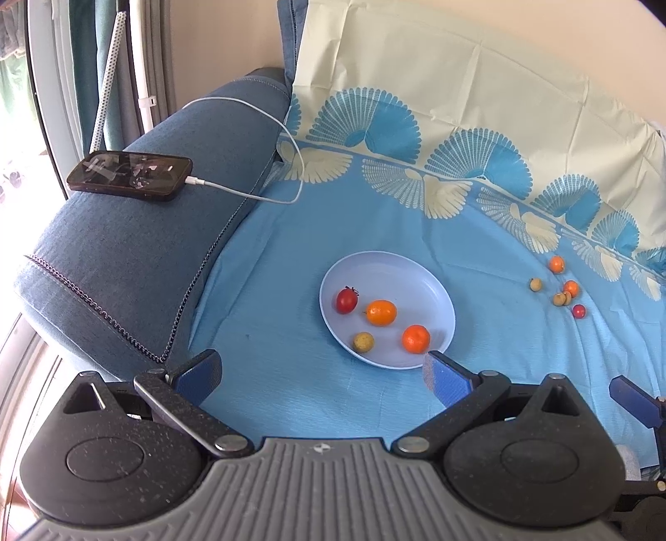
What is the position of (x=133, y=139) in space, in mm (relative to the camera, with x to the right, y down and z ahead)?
(-546, -398, 694)

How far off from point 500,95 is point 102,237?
2.532ft

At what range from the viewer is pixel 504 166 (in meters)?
0.61

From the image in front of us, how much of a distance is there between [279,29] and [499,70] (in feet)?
1.90

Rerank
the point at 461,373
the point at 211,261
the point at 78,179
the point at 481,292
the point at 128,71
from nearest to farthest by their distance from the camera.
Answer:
the point at 461,373
the point at 78,179
the point at 211,261
the point at 481,292
the point at 128,71

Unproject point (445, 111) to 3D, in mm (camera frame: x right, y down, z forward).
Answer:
(267, -372, 579)

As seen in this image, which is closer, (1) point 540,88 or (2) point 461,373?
(2) point 461,373

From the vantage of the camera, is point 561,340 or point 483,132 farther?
point 483,132

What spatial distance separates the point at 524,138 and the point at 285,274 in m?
0.64

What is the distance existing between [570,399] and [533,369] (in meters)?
0.42

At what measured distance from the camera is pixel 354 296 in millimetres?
405

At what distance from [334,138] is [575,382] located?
68.5cm

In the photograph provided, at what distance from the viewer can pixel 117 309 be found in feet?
0.76

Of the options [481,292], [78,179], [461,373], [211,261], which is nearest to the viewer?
[461,373]

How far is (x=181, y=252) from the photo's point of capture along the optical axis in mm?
324

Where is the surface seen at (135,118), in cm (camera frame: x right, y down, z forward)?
(-52.2, -44.2, 65.3)

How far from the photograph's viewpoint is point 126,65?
1.691ft

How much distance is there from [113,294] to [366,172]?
21.93 inches

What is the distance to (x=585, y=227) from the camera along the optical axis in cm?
63.4

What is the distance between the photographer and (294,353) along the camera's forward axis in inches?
14.36

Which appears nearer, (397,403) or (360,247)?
(397,403)

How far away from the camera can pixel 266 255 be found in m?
0.46

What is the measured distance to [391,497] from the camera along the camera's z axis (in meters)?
0.04
